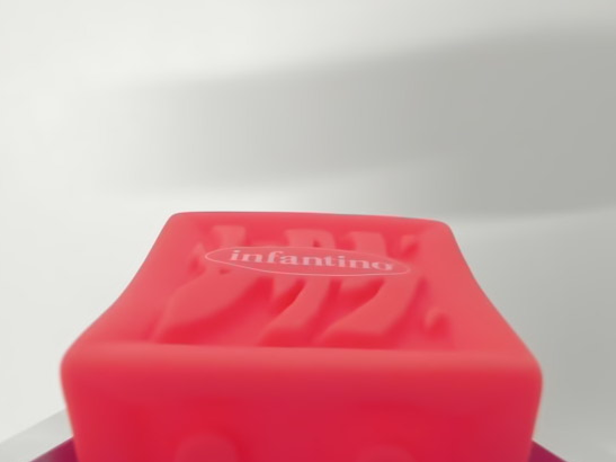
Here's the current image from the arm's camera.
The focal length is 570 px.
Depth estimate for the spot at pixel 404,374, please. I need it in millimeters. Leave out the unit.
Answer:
69
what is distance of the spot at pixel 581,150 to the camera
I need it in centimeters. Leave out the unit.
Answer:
22.5
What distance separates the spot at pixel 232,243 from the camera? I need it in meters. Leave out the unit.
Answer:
0.096
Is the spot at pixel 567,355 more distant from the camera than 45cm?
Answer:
no
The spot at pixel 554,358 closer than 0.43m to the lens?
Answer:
yes
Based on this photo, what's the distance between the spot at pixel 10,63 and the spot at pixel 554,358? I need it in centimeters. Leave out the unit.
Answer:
25.6
